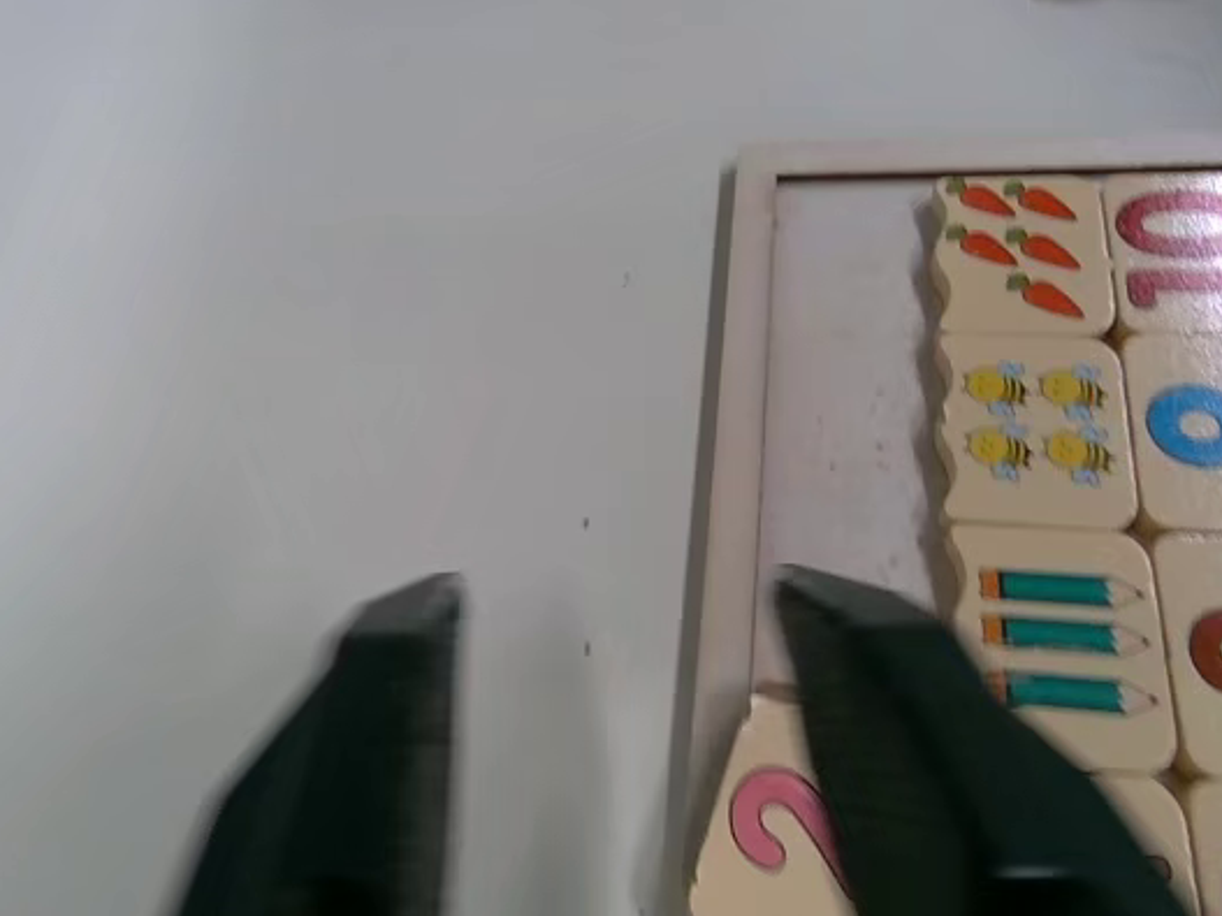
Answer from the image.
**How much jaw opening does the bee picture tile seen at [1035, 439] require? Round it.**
roughly 1in

